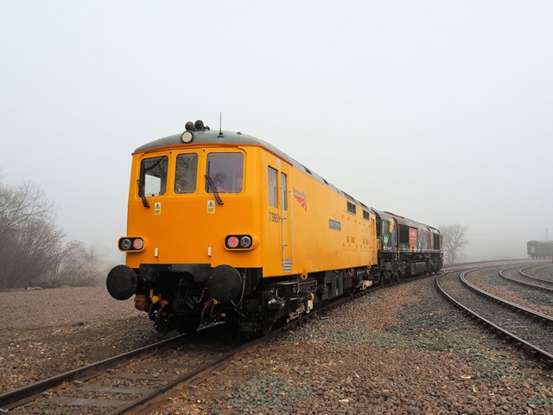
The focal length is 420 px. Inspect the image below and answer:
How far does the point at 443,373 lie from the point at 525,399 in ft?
3.65

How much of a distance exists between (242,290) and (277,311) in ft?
4.23

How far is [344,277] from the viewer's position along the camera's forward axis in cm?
1223

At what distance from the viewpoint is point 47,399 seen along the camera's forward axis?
452cm

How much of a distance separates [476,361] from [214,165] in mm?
4811

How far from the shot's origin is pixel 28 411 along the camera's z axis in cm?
420

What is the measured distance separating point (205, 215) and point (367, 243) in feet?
32.9

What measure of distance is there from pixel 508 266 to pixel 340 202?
38304 millimetres

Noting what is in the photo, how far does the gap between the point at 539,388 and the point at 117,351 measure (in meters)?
5.95

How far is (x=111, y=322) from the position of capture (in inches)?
384

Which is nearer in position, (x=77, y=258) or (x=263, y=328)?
(x=263, y=328)

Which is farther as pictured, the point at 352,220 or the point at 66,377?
the point at 352,220

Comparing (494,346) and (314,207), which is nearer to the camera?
(494,346)

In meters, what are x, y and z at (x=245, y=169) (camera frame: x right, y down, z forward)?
(-0.47, -0.60, 6.56)

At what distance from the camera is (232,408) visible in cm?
433

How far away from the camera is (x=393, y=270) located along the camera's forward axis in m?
20.4

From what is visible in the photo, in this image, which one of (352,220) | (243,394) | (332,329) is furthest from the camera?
(352,220)

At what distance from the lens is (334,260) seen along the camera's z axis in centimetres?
1063

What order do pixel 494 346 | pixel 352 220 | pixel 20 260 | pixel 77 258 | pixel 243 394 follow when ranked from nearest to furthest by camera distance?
pixel 243 394
pixel 494 346
pixel 352 220
pixel 20 260
pixel 77 258

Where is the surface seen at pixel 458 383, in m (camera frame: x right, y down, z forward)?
(2.19, 2.12, 5.11)

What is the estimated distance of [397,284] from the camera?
20.9 meters

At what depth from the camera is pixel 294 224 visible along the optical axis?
7848 mm

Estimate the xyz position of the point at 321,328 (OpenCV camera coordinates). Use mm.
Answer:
(924, 2455, 8633)
